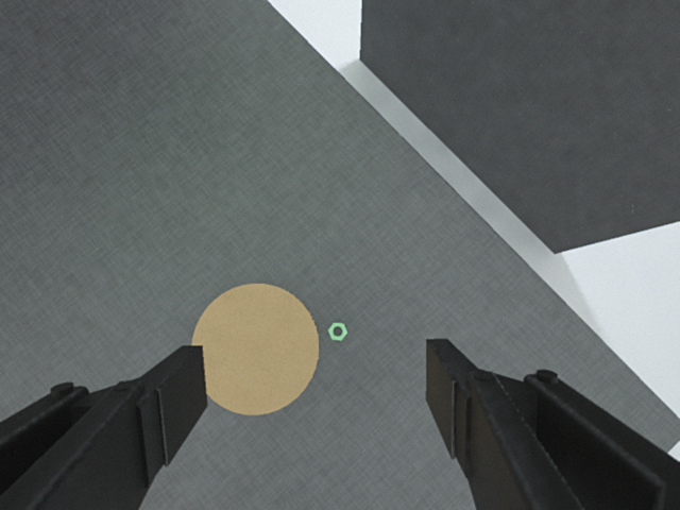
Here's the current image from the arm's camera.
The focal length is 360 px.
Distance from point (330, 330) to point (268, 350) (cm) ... 5.2 centimeters
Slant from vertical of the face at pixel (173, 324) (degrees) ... 90 degrees
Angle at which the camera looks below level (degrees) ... 82 degrees
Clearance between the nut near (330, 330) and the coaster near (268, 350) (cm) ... 0.9 centimeters
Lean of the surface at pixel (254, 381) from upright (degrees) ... 90 degrees
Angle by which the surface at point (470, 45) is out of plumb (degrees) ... 0 degrees
